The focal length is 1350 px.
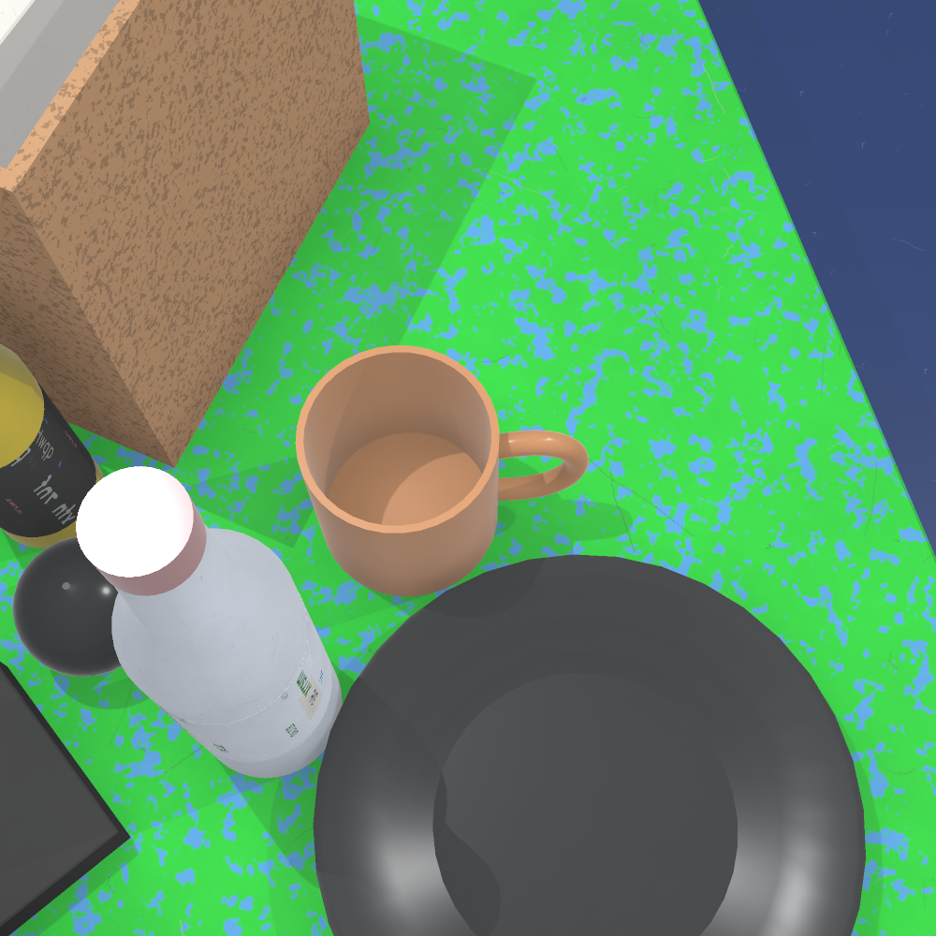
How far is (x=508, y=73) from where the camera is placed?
675 millimetres

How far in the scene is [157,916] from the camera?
1.739ft

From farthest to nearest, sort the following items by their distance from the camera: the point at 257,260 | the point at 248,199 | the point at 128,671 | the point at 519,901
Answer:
1. the point at 257,260
2. the point at 248,199
3. the point at 519,901
4. the point at 128,671

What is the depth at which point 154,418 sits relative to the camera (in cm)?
55.8

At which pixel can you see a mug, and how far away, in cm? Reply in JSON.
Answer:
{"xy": [415, 467], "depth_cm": 59.4}

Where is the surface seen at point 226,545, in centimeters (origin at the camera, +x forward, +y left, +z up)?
(40.4, 7.2, -2.3)

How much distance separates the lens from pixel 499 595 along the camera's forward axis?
55.6cm

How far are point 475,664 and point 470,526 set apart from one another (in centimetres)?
6.5

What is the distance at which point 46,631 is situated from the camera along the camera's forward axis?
1.710 ft

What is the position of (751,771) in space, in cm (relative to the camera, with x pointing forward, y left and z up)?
(54.0, -11.3, -12.2)

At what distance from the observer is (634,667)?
55.8 centimetres

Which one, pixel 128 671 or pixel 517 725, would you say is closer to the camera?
pixel 128 671

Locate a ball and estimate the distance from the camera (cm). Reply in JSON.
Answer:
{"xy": [66, 612], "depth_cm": 51.9}

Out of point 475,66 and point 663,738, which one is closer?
point 663,738

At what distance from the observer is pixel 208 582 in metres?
0.37

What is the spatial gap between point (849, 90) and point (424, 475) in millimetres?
1136

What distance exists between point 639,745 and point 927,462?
0.92 metres

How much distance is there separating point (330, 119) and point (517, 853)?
331 millimetres

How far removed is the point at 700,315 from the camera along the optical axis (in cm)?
62.4
